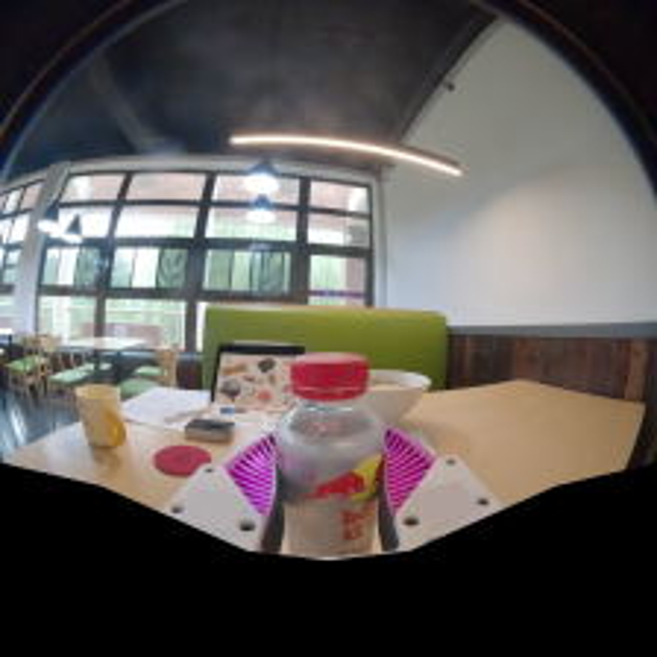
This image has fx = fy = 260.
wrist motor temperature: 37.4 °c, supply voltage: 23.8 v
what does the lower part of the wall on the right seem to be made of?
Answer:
dark wood planks
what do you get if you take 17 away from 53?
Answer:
53 minus 17 is 36.
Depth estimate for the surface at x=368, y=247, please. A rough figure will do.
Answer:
The camera is 328 centimetres from the surface at x=368, y=247.
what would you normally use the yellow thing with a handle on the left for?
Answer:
drinking hot drinks
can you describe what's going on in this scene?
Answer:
a gripper with purple ribbed fingers is at a bottle with a red cap, over a light wooden table in what looks like a cafe. there's a yellow mug, a round red coaster, a white bowl and a sticker-covered laptop on the table. behind it are a green bench, big windows and more tables and chairs.
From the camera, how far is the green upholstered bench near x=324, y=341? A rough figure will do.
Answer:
It's roughly 125 centimetres from the lens.
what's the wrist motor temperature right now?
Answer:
the wrist motor is at 37.4 °c.
